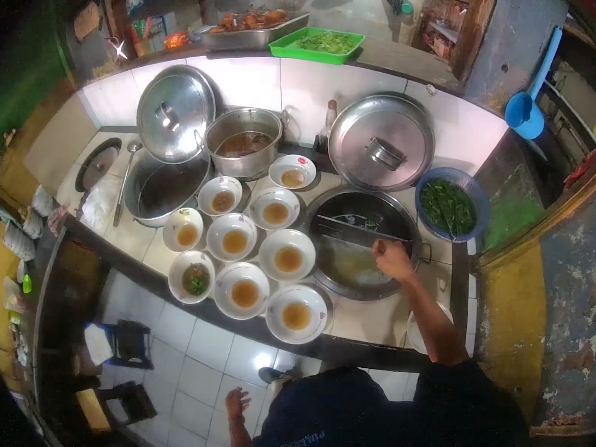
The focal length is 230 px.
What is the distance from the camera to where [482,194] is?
66.7cm

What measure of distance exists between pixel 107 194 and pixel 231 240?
69.9cm

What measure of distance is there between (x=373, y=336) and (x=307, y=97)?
30.46 inches

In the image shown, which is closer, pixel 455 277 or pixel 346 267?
pixel 455 277

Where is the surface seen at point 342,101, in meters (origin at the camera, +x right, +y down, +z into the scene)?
(0.141, -0.401, 0.666)

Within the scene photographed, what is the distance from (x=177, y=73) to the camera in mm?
663

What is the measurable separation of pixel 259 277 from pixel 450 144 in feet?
2.494

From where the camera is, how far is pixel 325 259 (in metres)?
0.853

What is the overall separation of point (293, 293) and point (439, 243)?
0.531m

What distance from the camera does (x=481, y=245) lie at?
1509 mm

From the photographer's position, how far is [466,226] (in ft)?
2.114

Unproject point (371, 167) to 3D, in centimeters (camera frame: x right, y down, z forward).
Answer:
(23.9, -18.4, 71.4)

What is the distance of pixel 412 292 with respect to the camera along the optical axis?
0.428 m

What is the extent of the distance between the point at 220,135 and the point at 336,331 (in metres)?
0.803

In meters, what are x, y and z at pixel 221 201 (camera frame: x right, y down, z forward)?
(-0.270, -0.076, 0.773)

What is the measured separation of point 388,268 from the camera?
0.491 m

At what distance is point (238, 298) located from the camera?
611 mm

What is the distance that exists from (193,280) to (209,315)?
127 millimetres

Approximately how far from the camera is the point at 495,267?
1232mm
